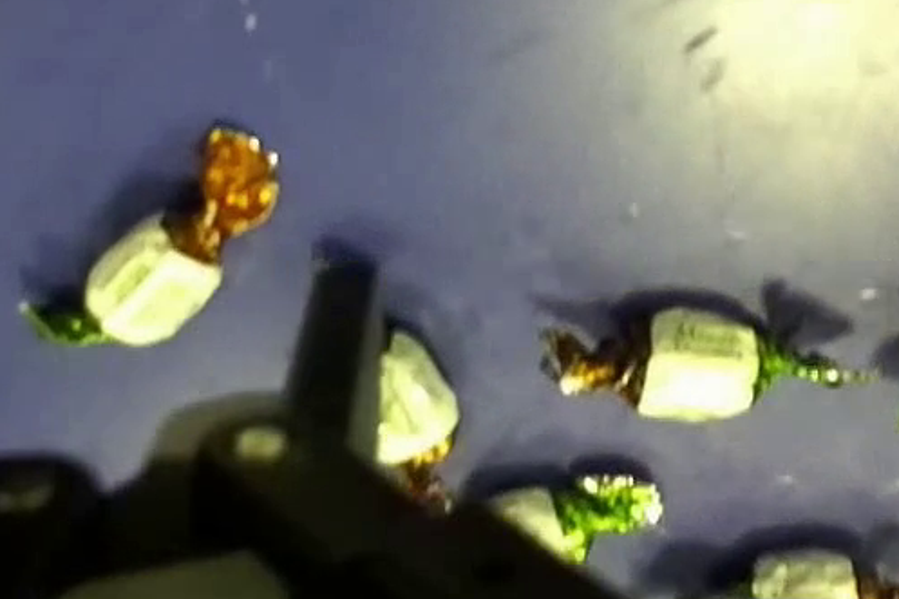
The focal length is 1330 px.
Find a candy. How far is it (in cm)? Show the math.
Pixel: (156, 274)
Edge pixels: (73, 345), (273, 156)
Span in the image = √((273 - 73)² + (345 - 156)²) = 275 px
True span ≈ 5.4 cm
Distance from the camera = focal length × true span / span in the image = 1330 × 5.4 / 275 = 26.1 cm
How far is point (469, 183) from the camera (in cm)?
24.9
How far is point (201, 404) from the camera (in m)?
0.27
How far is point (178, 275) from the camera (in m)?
0.24
